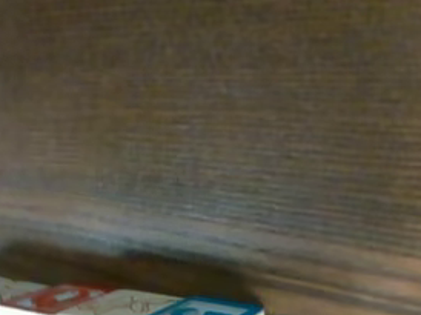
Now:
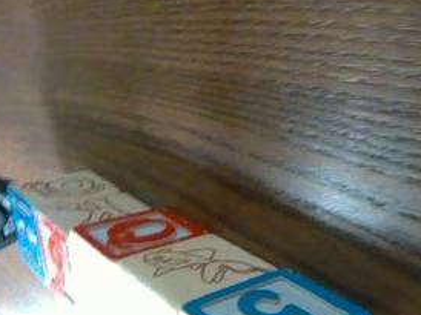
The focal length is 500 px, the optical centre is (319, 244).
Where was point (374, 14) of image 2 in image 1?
[225, 137]
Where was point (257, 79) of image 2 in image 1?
[145, 176]
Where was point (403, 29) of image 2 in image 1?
[244, 146]
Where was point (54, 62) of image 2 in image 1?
out of view
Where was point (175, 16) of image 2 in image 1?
[69, 135]
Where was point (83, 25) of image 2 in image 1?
out of view
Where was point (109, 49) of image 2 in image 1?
out of view
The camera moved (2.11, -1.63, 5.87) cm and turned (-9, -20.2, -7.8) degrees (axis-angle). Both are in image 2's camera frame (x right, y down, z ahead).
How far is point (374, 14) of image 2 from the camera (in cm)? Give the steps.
Same point in image 1: (225, 137)
Lens distortion: small
Corrected for the turn = (225, 137) rotated by (9, 20.2, 7.8) degrees = (425, 50)
Parallax in x = 425 - 374 = 51 px
Pixels from centre = 425 - 319 = 106 px
Depth = (focal length × move right - pixels from centre × move ahead) / parallax = (500 × 2.11 - 106 × 5.87) / 51 = (1055 - 622.22) / 51 = 432.78 / 51 = 8.5 cm
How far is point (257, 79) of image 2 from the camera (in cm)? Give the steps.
Same point in image 1: (145, 176)
Lens distortion: small
Corrected for the turn = (145, 176) rotated by (9, 20.2, 7.8) degrees = (341, 88)
Parallax in x = 341 - 257 = 84 px
Pixels from centre = 341 - 319 = 22 px
Depth = (focal length × move right - pixels from centre × move ahead) / parallax = (500 × 2.11 - 22 × 5.87) / 84 = (1055 - 129.14) / 84 = 925.86 / 84 = 11.0 cm
